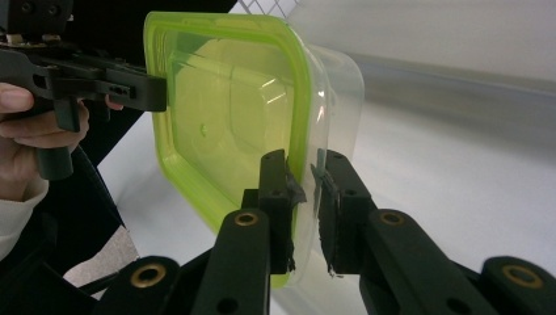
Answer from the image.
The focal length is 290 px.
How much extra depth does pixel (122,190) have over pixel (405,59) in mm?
164
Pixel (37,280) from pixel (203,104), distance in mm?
387
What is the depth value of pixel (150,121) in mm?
466
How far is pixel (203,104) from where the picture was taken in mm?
182
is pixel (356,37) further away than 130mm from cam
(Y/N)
Y
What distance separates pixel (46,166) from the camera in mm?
236
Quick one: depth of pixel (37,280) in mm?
375
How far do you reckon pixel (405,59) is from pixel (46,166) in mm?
315
